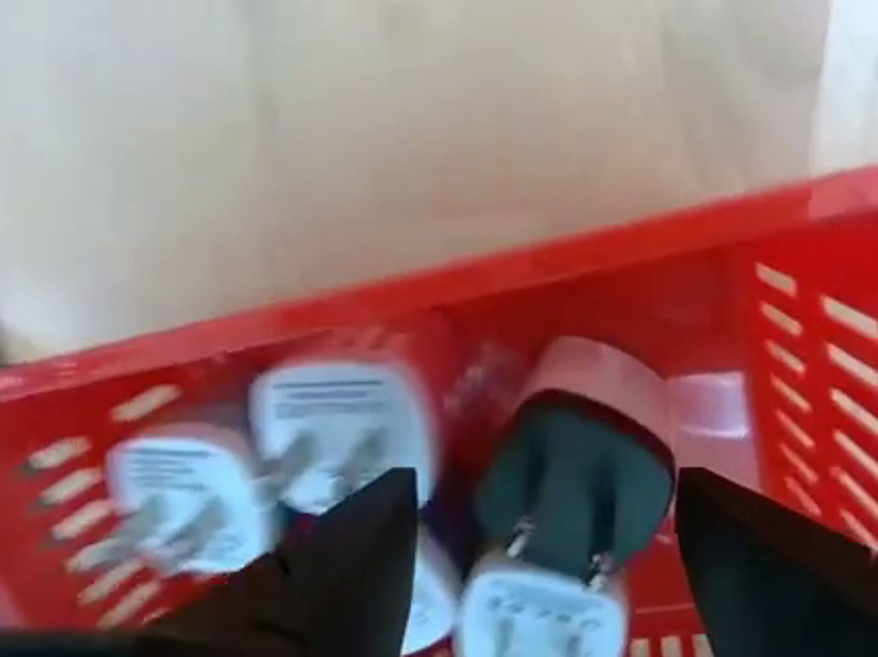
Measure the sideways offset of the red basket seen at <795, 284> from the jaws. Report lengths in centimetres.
Approximately 3.5 cm to the right.
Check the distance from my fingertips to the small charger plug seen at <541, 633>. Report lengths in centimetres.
About 2.7 cm straight-line.
